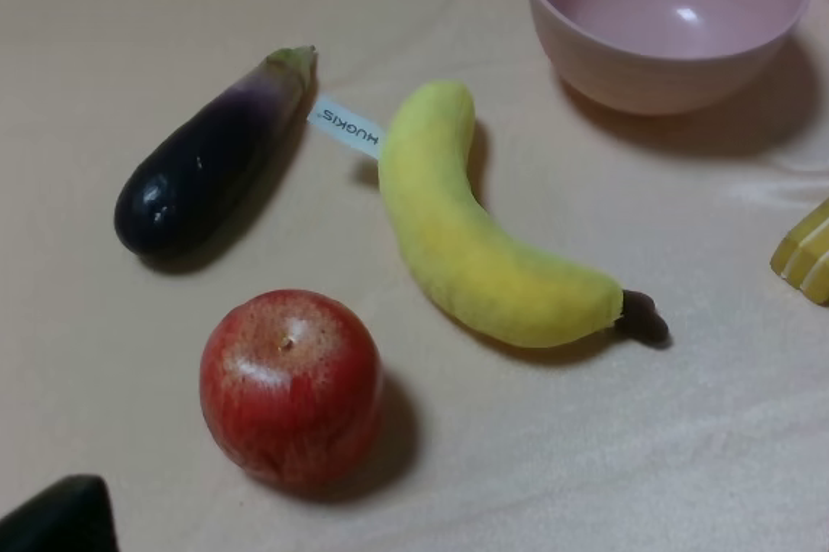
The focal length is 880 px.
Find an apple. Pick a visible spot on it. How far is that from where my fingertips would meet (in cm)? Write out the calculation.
Where the fingertips would meet: at (463, 528), depth: about 12.4 cm
Apple: at (290, 383), depth: about 32.8 cm
Forward = object depth - fingertip depth = 32.8 - 12.4 = 20.4 cm
Right of the fingertips: about -5.9 cm
Down from the fingertips: about -0.4 cm
Straight-line distance = sqrt(forward^2 + right^2 + down^2) = sqrt(20.4^2 + (-5.9)^2 + (-0.4)^2) = 21.2 cm
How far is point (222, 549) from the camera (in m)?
0.359
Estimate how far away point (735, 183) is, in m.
0.466
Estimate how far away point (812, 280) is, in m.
0.418
